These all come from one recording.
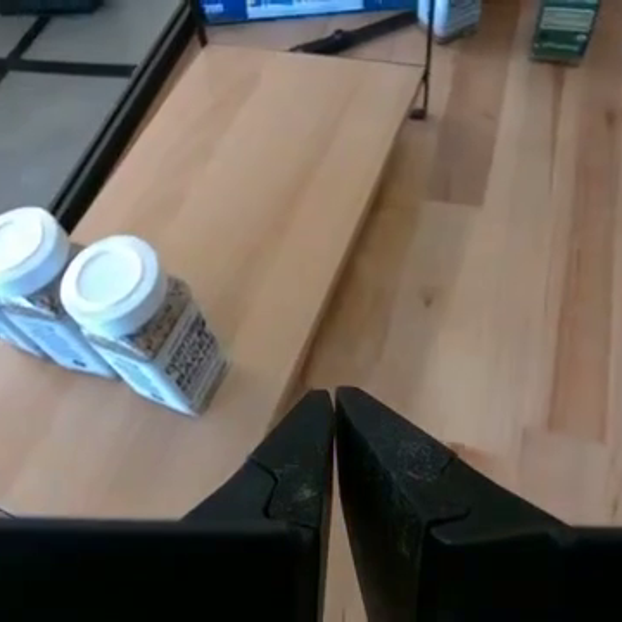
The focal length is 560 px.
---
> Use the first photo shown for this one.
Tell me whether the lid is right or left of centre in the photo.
left
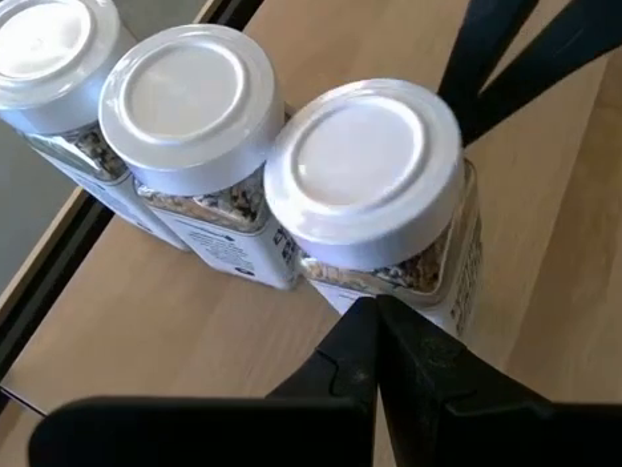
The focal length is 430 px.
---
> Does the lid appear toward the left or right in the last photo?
left
